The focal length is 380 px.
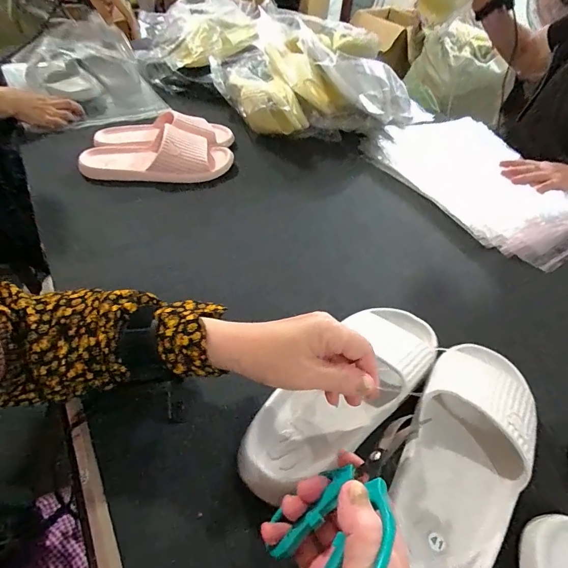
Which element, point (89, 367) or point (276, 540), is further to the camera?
point (89, 367)

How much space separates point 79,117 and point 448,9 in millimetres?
1020

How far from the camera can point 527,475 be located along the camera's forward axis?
0.326m

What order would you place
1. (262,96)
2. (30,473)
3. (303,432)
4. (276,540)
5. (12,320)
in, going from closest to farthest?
1. (276,540)
2. (12,320)
3. (303,432)
4. (30,473)
5. (262,96)

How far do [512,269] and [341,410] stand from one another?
0.422 m

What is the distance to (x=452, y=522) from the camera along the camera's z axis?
31.7cm

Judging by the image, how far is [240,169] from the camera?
73.0 centimetres

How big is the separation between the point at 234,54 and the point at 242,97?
25.6 centimetres

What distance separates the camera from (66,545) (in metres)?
0.479

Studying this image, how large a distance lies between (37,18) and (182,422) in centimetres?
174.0

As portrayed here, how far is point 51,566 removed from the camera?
464 millimetres

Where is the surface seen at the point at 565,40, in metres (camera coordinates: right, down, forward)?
(0.680, -0.588, 0.912)

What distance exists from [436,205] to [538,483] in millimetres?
467

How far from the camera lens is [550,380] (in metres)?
0.573

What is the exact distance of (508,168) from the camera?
0.810 metres

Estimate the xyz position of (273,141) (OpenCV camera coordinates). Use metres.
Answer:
(-0.023, -0.309, 0.817)

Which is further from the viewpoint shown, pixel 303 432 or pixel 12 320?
pixel 303 432

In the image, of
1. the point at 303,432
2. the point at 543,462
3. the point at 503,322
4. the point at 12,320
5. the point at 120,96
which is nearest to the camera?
the point at 12,320

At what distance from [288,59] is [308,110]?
116 mm

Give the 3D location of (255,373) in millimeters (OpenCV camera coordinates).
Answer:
(-22, 69, 291)

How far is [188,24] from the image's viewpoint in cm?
95.4

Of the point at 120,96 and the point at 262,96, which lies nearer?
the point at 262,96

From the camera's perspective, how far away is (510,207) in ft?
2.542
